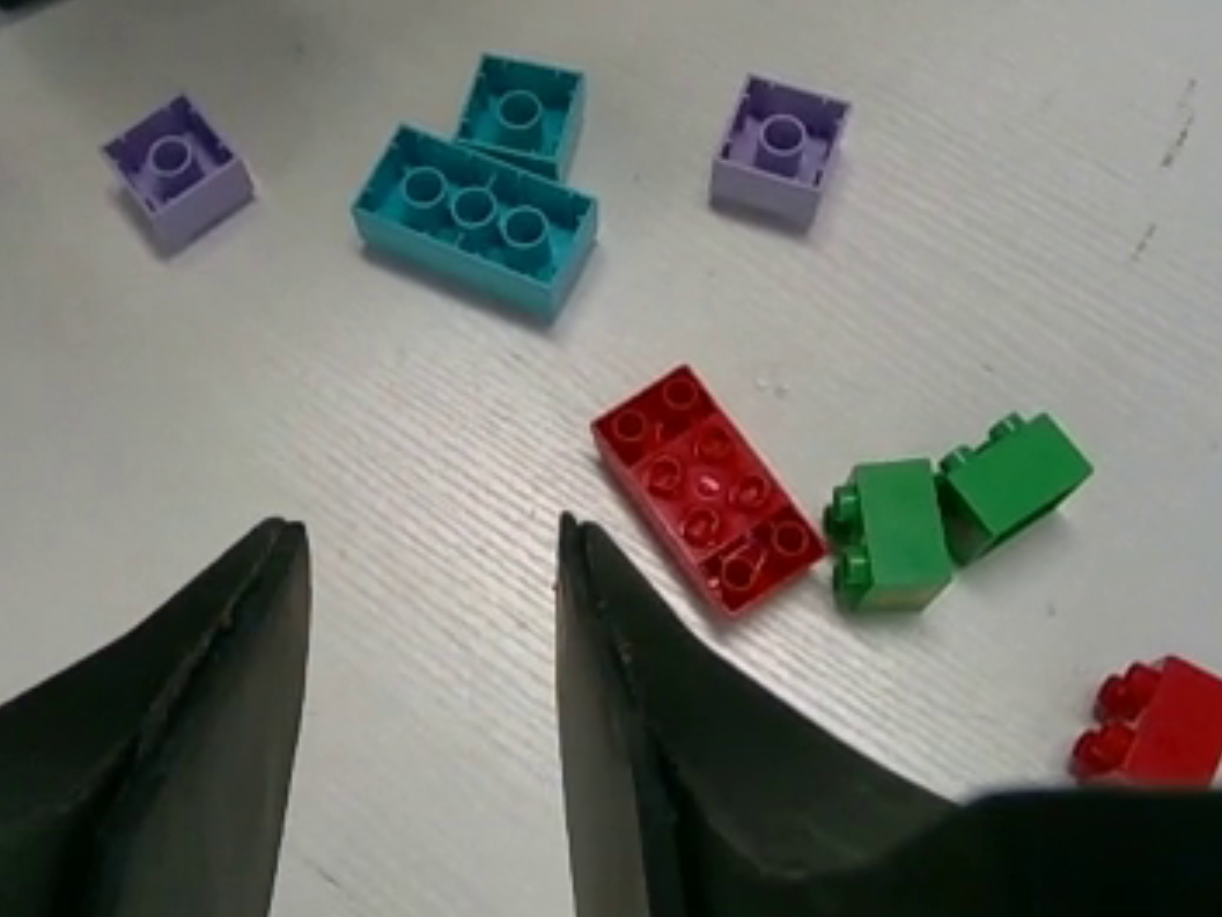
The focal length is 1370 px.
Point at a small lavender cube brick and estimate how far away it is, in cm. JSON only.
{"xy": [189, 182], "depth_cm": 40.3}
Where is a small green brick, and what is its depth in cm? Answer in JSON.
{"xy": [1022, 470], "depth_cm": 33.7}
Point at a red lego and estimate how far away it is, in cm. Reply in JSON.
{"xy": [720, 512], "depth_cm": 35.3}
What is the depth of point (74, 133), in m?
0.432
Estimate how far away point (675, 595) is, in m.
0.363
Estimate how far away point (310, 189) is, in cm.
41.8
